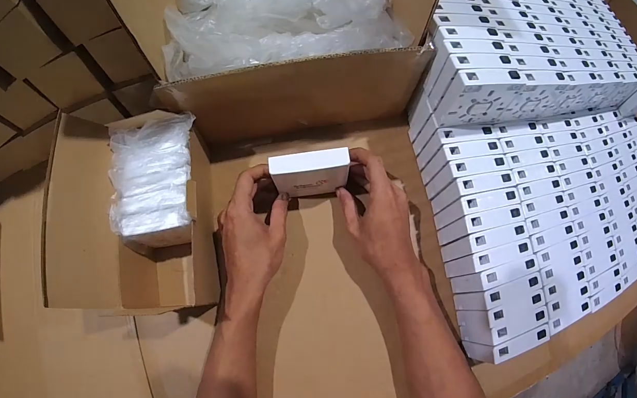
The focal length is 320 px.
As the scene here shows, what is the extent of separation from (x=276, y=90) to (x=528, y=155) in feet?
1.062

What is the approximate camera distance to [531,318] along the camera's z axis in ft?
0.927

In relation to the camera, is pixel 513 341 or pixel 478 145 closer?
pixel 513 341

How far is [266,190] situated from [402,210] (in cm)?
16.6

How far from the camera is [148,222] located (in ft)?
0.951

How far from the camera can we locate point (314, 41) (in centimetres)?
30.9

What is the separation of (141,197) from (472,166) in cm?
36.7

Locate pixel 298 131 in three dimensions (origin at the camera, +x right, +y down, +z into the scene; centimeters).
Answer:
(-2.6, -9.0, 41.8)

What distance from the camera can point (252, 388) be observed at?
0.304 metres

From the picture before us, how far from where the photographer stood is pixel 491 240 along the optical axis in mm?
310

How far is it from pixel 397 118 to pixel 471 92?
0.160 m

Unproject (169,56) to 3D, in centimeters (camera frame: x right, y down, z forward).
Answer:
(-15.1, -14.5, 27.4)

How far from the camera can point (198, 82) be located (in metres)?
0.286

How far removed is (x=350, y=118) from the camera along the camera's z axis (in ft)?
1.350

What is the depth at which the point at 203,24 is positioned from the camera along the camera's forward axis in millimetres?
251

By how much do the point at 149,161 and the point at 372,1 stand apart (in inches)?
12.47

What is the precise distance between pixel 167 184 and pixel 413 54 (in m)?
0.294

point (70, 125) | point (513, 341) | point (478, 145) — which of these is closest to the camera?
point (70, 125)

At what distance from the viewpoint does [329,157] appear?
1.064ft

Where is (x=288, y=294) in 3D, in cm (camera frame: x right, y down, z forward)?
(-3.6, 11.5, 36.9)

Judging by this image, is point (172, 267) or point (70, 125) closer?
point (70, 125)

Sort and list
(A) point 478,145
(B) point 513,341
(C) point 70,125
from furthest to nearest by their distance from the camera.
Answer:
(A) point 478,145 → (B) point 513,341 → (C) point 70,125
